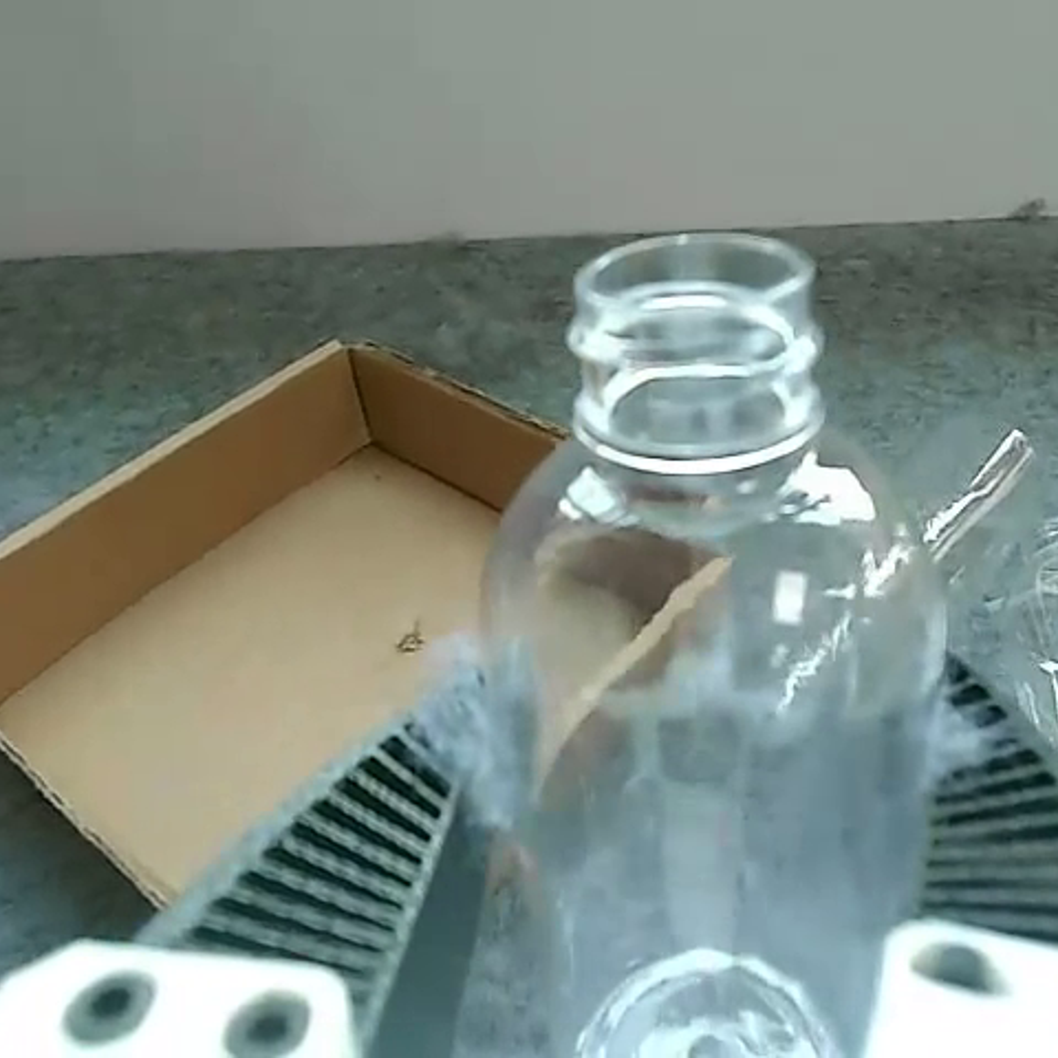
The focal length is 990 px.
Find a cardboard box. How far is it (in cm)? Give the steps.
Pixel: (190, 633)
Edges: (21, 765), (476, 395)
Size in pixels = √((476 − 21)² + (765 − 395)²) = 586 px
True size ≈ 16.0 cm
Depth = focal length × true size ÷ size in pixels = 990 × 16.0 ÷ 586 = 27.0 cm
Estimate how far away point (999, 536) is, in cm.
31.1
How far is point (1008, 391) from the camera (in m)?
0.364
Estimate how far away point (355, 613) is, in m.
0.293
